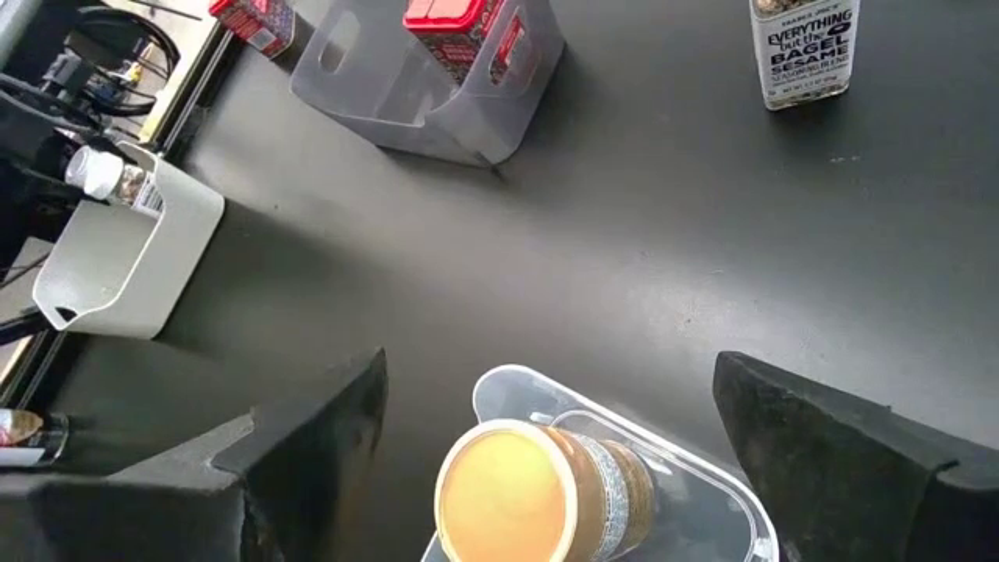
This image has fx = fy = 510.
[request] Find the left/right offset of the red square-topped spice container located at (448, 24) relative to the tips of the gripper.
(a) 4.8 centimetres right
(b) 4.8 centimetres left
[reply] b
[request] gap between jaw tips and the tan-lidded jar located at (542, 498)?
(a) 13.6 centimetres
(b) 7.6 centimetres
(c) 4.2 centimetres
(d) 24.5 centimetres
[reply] b
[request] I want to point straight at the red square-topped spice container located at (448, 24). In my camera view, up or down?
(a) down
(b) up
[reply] b
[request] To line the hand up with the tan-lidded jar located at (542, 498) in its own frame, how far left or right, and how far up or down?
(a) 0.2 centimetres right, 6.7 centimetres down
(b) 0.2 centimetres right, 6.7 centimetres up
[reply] a
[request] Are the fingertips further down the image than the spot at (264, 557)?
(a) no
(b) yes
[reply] a
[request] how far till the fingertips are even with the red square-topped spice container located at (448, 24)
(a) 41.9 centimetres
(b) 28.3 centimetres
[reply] b
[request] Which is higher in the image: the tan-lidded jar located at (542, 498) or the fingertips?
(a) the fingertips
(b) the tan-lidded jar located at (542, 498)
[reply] a
